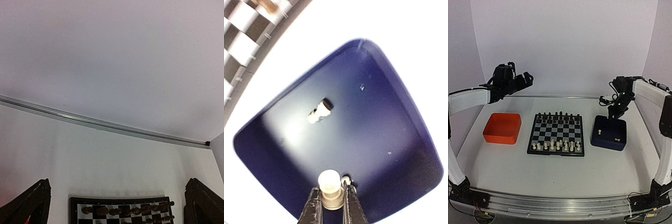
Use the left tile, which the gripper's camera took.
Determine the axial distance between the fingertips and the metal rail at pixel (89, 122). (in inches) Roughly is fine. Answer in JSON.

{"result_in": 14}

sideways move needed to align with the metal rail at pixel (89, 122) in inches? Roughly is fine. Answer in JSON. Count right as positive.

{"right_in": -3}

